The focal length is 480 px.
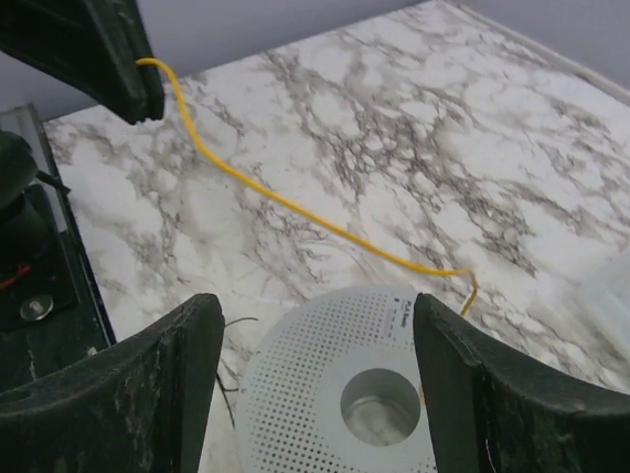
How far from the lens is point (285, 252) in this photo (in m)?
0.503

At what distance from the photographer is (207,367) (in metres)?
0.133

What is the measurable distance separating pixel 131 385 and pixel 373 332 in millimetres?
290

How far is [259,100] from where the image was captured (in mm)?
686

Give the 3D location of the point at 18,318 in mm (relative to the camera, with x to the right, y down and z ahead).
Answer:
(-280, 78, 458)

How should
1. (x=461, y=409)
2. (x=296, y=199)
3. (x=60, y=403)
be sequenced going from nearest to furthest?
(x=60, y=403), (x=461, y=409), (x=296, y=199)

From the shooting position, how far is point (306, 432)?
31.5 centimetres

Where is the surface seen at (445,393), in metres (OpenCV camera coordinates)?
(0.029, 0.035, 0.104)

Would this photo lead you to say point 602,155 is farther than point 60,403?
Yes

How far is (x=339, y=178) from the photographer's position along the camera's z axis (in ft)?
1.876

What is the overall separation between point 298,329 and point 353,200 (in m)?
0.221

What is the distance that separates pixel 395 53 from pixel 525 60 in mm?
201

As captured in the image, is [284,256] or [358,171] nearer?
[284,256]

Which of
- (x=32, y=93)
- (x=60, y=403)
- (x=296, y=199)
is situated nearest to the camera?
(x=60, y=403)

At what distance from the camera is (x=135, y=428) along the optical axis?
0.086 meters

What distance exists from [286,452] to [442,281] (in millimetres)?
236

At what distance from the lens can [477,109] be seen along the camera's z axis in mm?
650

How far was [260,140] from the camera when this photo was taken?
626 mm

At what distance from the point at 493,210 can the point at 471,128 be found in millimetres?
150

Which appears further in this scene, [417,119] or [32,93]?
[32,93]

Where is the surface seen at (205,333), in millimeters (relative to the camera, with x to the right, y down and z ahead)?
(-30, 26, 132)

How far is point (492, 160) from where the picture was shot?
22.84 inches
